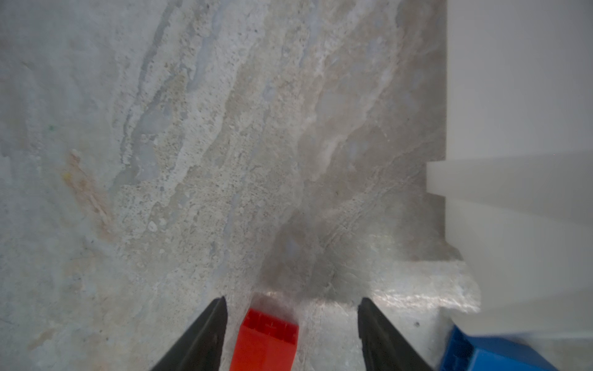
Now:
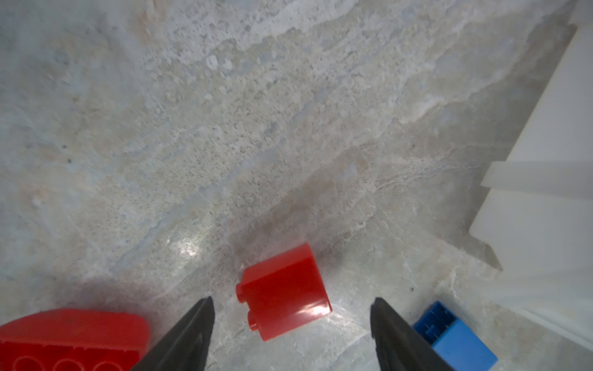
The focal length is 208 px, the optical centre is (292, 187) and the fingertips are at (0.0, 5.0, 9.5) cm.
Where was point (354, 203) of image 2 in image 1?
[311, 271]
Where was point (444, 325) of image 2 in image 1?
[466, 357]
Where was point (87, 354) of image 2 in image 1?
out of view
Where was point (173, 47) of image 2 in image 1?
[126, 232]
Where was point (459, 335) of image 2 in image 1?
[488, 362]
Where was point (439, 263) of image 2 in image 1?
[434, 285]
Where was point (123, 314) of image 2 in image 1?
out of view
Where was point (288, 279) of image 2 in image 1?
out of view
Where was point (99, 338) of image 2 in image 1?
out of view
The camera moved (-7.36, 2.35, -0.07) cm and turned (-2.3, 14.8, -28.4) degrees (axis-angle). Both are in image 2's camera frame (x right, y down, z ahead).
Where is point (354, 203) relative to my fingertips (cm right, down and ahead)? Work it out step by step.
In image 1: (311, 271)
Lens distortion: small
Corrected for the turn = (311, 271) rotated by (2.3, -14.8, 28.4) degrees = (218, 250)
Parallax in x = 218 - 354 = -136 px
Pixels from centre = 218 - 292 = -74 px
Depth = (focal length * move right - pixels from centre * move ahead) / parallax = (208 * (-7.36) - (-74) * (-0.07)) / (-136) = (-1530.88 - 5.18) / (-136) = -1536.06 / (-136) = 11.3 cm
Right of the camera = (x - centre x) * depth / focal length = (354 - 292) * 11.3 / 208 = 3.4 cm
Down from the camera = (y - centre y) * depth / focal length = (203 - 187) * 11.3 / 208 = 0.9 cm
From the fingertips = (right, down, depth) - fingertips = (3.4, 0.9, 11.3) - (0.0, 5.0, 9.5) = (3.4, -4.1, 1.8) cm
Would the fingertips close on that exact spot? no
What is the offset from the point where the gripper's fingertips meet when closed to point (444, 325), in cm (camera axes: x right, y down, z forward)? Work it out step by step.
In image 1: (466, 357)
Lens distortion: small
Corrected for the turn = (466, 357) rotated by (2.3, -14.8, 28.4) degrees = (307, 368)
Parallax in x = 307 - 444 = -137 px
Pixels from centre = 307 - 292 = 15 px
Depth = (focal length * move right - pixels from centre * move ahead) / parallax = (208 * (-7.36) - 15 * (-0.07)) / (-137) = (-1530.88 - (-1.05)) / (-137) = -1529.83 / (-137) = 11.2 cm
Right of the camera ≈ 8.2 cm
Down from the camera ≈ 6.9 cm
From the fingertips = (right, down, depth) - fingertips = (8.2, 6.9, 11.2) - (0.0, 5.0, 9.5) = (8.2, 1.9, 1.7) cm
Would the fingertips close on that exact spot? no
